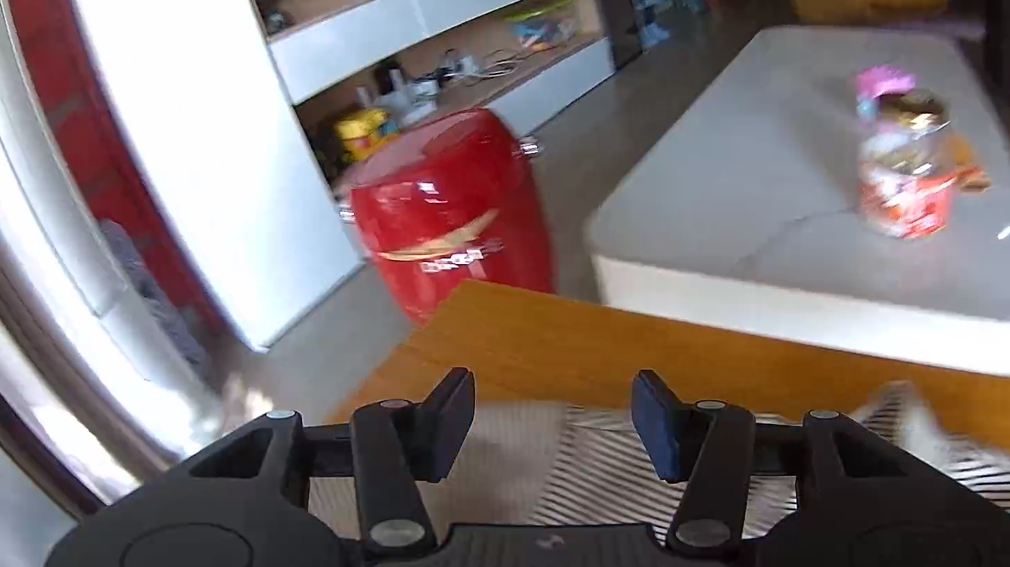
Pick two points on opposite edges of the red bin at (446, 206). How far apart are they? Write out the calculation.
Physical size ≈ 25.3 cm
Opposite edges: (362, 237), (537, 194)
Size in the image = √((537 − 362)² + (237 − 194)²) = 180 px
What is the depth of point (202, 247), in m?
1.273
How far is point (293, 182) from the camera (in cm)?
146.7
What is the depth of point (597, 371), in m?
0.323
